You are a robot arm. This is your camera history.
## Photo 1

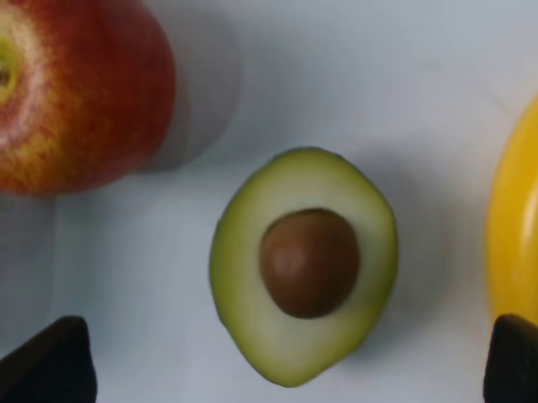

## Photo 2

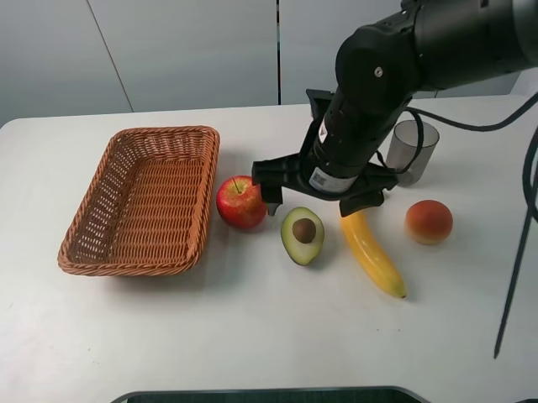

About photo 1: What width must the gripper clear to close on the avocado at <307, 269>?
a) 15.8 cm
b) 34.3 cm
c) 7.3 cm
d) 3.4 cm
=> c) 7.3 cm
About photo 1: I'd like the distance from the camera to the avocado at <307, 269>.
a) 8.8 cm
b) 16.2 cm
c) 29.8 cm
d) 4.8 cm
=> b) 16.2 cm
